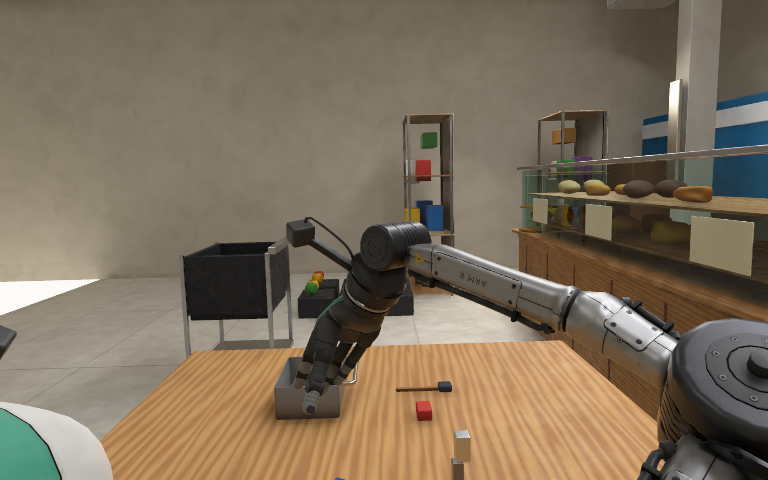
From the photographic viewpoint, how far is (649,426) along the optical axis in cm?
108.8

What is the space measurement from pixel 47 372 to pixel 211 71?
4938mm

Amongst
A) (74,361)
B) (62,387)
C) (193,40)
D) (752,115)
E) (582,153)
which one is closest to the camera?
(62,387)

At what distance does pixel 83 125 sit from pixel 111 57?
42.56 inches

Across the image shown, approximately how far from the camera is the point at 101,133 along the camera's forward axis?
741.3 centimetres

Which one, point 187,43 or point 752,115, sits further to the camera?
point 187,43

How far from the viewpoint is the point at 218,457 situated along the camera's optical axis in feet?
3.301

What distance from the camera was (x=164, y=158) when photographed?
24.517 ft

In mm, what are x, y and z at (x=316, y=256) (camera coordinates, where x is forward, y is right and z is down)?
(7689, -1038, 254)

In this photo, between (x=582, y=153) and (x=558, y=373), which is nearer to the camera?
(x=558, y=373)

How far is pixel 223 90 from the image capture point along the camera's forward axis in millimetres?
7372

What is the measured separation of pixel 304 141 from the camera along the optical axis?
7.481 meters

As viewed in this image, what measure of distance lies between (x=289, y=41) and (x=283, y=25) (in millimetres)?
238

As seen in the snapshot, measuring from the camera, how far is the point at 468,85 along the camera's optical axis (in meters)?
7.427

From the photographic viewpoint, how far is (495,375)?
138.9 centimetres

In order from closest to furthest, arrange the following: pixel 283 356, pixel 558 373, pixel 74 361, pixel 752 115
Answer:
pixel 558 373
pixel 283 356
pixel 74 361
pixel 752 115

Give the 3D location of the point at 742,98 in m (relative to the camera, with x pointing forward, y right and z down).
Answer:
(5.345, 3.831, -1.512)

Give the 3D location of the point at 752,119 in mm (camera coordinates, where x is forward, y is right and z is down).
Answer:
(5172, 3811, -1246)

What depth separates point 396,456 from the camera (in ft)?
3.262

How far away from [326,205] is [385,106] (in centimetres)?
172.2

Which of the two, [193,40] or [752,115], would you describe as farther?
[193,40]

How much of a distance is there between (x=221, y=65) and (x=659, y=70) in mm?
6487

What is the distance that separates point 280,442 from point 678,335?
89.0 cm
